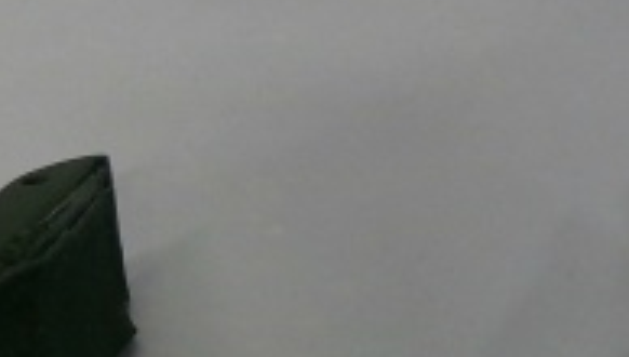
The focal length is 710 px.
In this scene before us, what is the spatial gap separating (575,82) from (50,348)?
9.8cm

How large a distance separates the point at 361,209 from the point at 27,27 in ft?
0.248

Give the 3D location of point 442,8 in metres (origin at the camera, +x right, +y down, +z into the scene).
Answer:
(0.026, -0.034, 0.140)

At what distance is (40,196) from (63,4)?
72mm

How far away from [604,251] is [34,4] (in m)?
0.115

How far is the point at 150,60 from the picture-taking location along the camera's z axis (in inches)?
5.25

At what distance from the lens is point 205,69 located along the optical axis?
13.2 cm

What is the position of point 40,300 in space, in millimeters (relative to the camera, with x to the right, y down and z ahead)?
(-28, 12, 73)

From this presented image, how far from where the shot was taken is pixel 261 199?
0.114 metres

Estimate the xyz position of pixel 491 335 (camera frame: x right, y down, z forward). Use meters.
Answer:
(0.025, 0.023, 0.099)

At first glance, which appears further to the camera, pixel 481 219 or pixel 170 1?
pixel 170 1

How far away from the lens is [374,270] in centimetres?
10.6

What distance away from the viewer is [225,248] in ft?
0.357

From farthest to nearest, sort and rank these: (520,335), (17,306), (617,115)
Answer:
(617,115) → (520,335) → (17,306)

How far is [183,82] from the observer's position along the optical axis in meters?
0.129

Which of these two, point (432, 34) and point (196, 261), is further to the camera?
point (432, 34)

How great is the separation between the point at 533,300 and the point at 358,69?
2.10 inches

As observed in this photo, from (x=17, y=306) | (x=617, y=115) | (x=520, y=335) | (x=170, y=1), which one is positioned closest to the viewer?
(x=17, y=306)

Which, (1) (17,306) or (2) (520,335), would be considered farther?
(2) (520,335)

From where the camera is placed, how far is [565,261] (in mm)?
105

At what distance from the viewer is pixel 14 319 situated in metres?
0.068

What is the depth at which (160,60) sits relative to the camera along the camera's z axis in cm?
13.3
